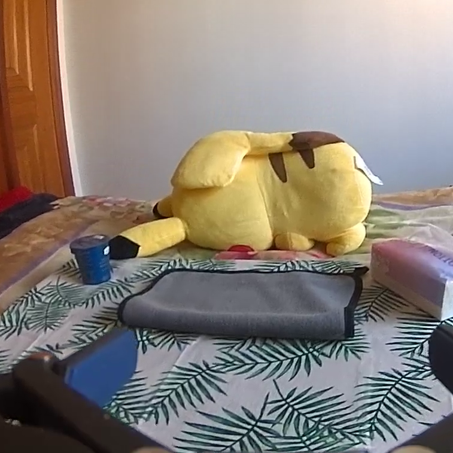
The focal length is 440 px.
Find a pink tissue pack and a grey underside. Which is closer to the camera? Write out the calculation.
Pink tissue pack: at (440, 276), depth ≈ 49.4 cm
Grey underside: at (241, 303), depth ≈ 56.0 cm
Depths: 49.4 < 56.0
Answer: pink tissue pack
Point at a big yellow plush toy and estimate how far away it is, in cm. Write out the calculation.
Pixel: (258, 190)
Edges: (243, 131), (245, 245)
Size in pixels = sqrt((245 - 243)^2 + (245 - 131)^2) = 114 px
Physical size ≈ 21.3 cm
Depth = focal length * physical size / size in pixels = 440 * 21.3 / 114 = 82.2 cm
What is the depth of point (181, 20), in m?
1.72
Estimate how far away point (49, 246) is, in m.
0.81
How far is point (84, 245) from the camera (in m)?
0.64
